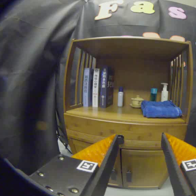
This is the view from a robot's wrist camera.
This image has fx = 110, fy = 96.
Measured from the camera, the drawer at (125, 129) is 41 cm away.
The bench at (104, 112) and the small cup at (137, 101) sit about 21 cm from each other.
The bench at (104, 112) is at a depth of 55 cm.
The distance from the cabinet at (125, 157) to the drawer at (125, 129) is 16 cm.
